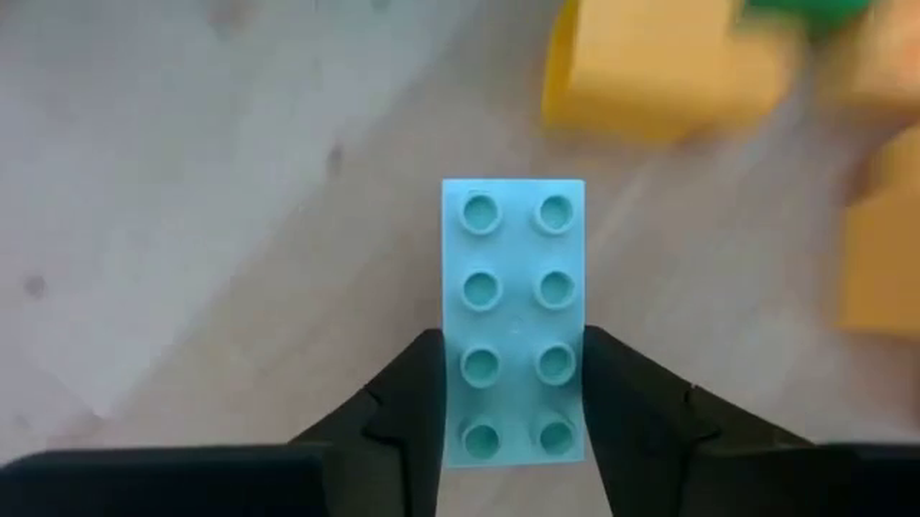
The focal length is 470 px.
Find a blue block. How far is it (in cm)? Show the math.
Pixel: (512, 220)
Edge pixels: (513, 180), (513, 464)
Apparent size = 464 - 180 = 284 px
Physical size ≈ 6.2 cm
Distance = focal length × physical size / apparent size = 470 × 6.2 / 284 = 10.3 cm
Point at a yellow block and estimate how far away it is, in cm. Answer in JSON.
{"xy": [880, 292], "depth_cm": 12.4}
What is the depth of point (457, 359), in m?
0.103
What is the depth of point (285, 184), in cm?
12.8
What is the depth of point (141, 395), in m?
0.123
